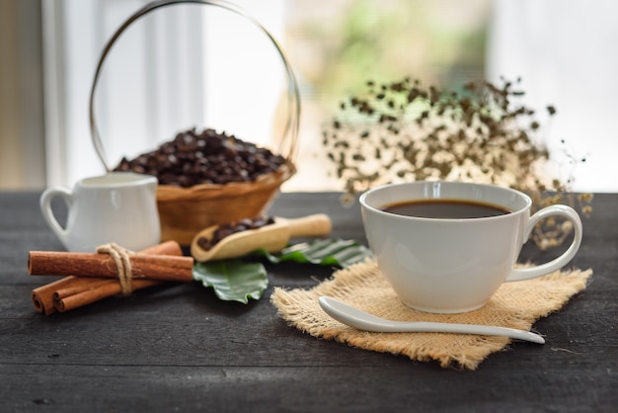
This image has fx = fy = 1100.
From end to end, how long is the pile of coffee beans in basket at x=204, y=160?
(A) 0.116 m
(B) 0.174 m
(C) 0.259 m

(A)

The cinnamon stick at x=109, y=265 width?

0.013 m

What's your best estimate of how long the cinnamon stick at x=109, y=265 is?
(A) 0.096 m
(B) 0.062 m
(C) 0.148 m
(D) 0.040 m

(A)

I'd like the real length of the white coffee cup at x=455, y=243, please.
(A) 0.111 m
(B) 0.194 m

(A)

